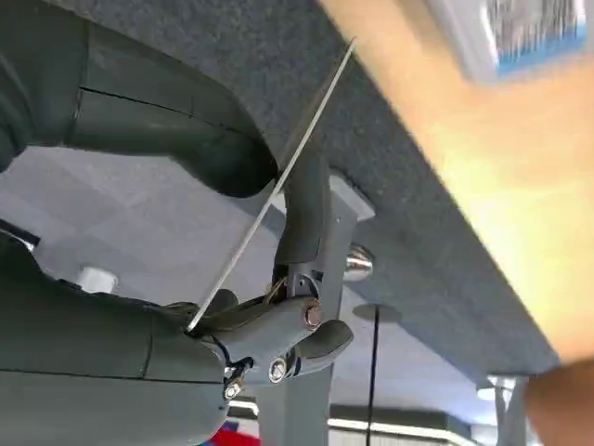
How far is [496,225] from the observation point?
0.795ft

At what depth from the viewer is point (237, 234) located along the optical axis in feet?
6.383

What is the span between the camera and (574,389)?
38.8 centimetres

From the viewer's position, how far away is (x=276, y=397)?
3.511 feet

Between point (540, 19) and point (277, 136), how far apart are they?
1.249 meters

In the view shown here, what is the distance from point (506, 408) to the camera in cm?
321.1

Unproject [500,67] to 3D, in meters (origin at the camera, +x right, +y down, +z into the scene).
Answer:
(0.063, -0.048, 0.129)

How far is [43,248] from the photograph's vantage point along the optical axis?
249.8cm

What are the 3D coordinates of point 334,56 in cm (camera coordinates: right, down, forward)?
(9.7, -43.6, 106.0)

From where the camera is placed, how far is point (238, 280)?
7.930 feet

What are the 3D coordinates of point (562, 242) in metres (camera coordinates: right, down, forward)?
(0.156, 0.011, 0.245)

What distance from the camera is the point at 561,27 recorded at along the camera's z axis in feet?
0.376

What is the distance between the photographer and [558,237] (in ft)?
0.795
